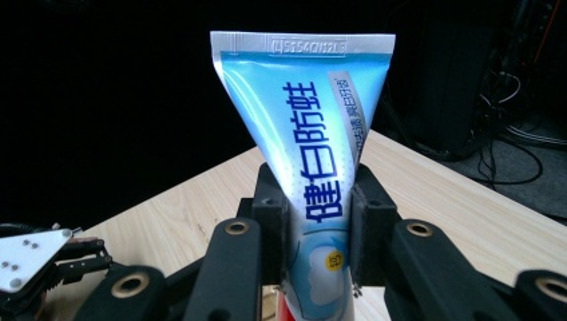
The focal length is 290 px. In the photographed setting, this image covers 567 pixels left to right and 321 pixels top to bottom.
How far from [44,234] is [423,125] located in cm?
138.7

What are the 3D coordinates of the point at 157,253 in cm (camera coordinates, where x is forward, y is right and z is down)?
(38.5, -16.7, 12.4)

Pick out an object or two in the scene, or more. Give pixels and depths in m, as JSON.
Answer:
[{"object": "tube", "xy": [314, 166], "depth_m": 0.084}]

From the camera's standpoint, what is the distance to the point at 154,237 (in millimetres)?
408

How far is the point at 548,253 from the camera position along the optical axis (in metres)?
0.299

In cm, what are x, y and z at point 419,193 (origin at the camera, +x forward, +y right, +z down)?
(38.9, 18.3, 4.4)

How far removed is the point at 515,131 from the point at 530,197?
0.406 m

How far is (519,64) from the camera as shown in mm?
1302

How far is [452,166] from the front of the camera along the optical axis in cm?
131.2

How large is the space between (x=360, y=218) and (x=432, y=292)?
0.027 metres

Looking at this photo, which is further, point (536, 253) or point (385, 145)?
point (385, 145)

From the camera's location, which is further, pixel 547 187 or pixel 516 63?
pixel 516 63

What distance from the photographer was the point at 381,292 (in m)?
0.296

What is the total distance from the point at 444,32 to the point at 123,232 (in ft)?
3.894

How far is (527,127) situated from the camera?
4.603 ft

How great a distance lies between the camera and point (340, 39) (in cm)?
9.1

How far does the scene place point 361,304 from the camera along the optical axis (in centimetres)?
29.1
